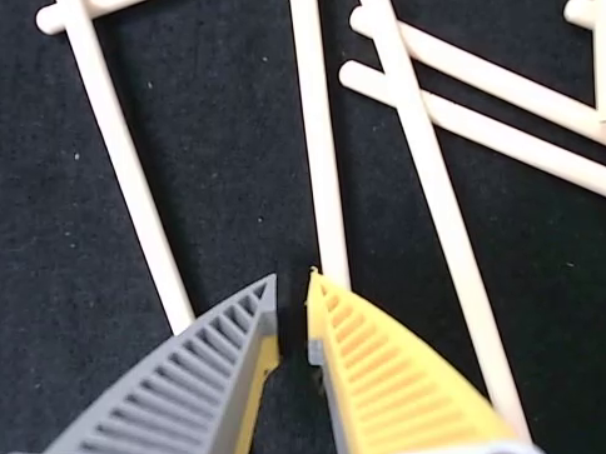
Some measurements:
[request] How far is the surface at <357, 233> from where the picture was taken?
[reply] Looks like 12.6 cm.
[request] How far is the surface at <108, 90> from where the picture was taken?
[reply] Looks like 12.6 cm.
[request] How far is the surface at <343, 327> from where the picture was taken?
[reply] Looks like 10.5 cm.
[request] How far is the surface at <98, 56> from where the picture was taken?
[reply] Looks like 12.6 cm.
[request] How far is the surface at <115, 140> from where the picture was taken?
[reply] Looks like 12.6 cm.
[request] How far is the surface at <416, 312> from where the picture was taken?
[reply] Looks like 12.5 cm.
